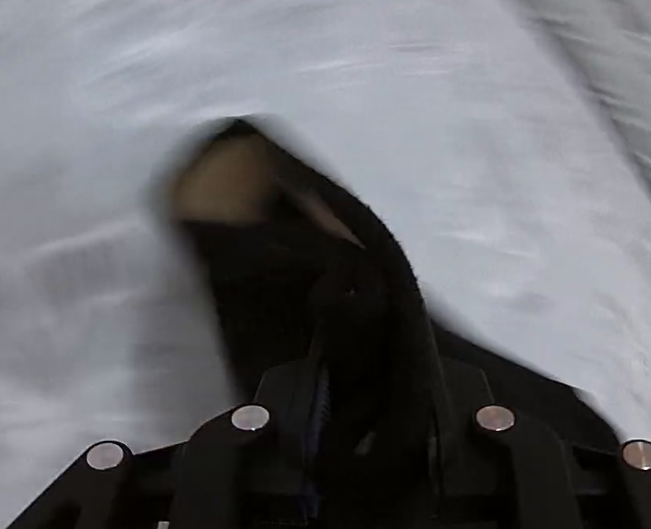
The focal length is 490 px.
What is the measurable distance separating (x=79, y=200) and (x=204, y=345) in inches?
3.19

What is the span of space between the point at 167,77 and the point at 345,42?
169 mm

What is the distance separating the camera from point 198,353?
0.647 ft

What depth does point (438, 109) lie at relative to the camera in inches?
15.59

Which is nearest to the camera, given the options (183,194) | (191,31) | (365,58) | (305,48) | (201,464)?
(201,464)

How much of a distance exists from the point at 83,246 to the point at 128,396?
0.062 meters

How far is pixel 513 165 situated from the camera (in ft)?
1.474

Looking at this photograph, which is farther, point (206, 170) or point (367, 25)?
point (367, 25)

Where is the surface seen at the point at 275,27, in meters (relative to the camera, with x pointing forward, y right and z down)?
(0.303, -0.037, -0.160)

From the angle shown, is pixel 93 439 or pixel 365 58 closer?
pixel 93 439

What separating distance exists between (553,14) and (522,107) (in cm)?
40.8

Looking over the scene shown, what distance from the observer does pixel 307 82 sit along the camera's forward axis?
303 mm

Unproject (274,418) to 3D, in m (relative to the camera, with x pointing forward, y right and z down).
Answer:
(0.085, -0.009, 0.028)

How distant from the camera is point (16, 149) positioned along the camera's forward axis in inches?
6.78

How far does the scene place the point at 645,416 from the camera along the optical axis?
445 millimetres

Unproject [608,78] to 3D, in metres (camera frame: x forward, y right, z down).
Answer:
(0.789, 0.560, -0.358)

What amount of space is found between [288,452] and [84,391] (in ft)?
0.395

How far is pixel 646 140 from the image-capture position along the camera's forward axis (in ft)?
2.683

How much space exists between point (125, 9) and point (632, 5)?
4.461 ft

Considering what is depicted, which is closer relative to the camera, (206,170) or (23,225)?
(23,225)

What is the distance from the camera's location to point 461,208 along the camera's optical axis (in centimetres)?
35.9

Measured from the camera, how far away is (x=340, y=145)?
0.982 ft

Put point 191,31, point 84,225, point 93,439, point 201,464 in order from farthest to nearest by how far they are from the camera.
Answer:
point 191,31
point 84,225
point 93,439
point 201,464
